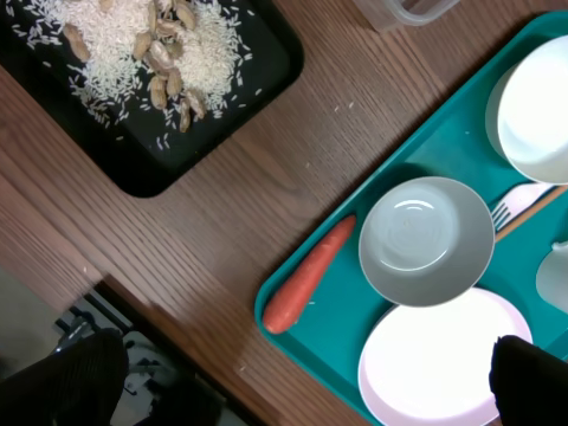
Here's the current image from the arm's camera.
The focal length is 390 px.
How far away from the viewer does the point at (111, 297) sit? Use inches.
15.2 inches
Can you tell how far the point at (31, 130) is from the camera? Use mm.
348 millimeters
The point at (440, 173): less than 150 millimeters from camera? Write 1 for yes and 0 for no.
0
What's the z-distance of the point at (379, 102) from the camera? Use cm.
34.2 centimeters
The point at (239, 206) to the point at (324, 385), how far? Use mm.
207 millimeters
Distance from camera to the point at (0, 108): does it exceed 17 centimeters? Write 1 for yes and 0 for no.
1
